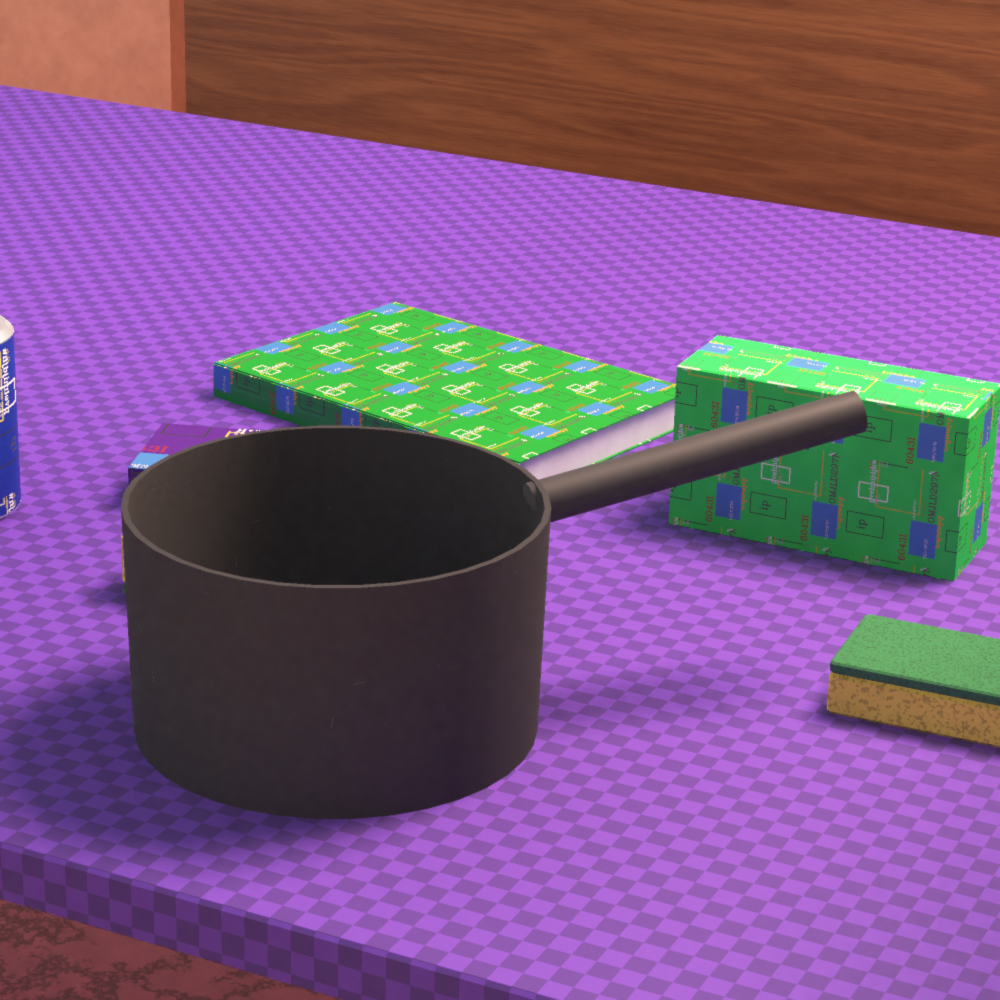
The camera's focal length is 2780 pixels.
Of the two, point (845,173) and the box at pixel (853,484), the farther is point (845,173).
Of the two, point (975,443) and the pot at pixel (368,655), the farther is point (975,443).
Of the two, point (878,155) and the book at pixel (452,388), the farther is point (878,155).
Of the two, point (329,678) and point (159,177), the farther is point (159,177).
